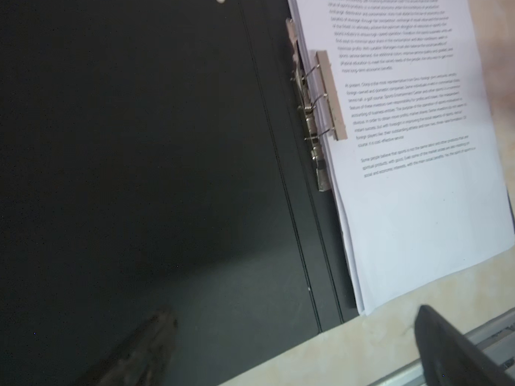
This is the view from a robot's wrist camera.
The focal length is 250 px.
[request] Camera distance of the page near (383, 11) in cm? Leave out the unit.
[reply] 24.6
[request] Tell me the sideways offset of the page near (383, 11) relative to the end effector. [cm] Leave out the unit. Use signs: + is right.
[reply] +9.1
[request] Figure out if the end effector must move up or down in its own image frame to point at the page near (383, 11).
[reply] up
